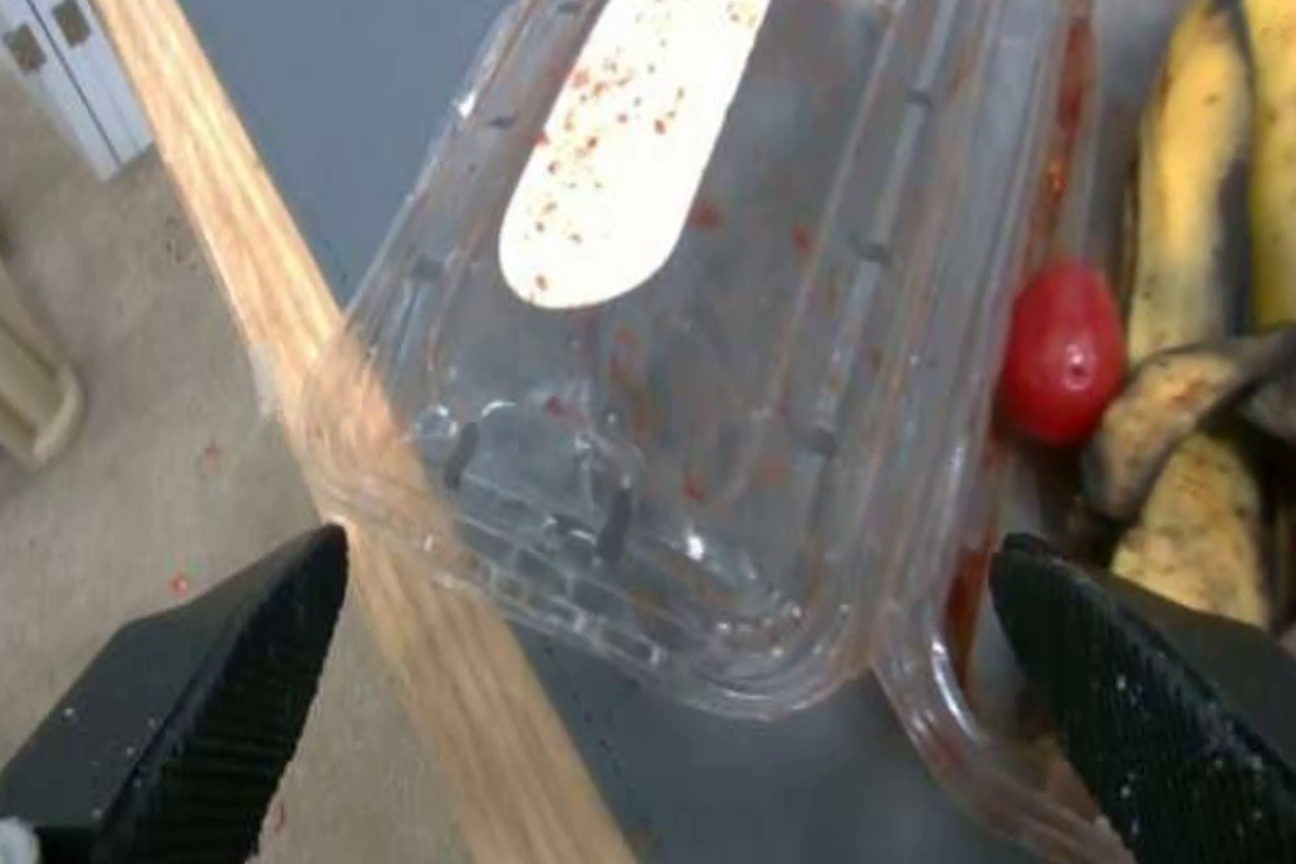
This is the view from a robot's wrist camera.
the small red tomato_width - 19 mm
the small red tomato depth estimate - 139 mm
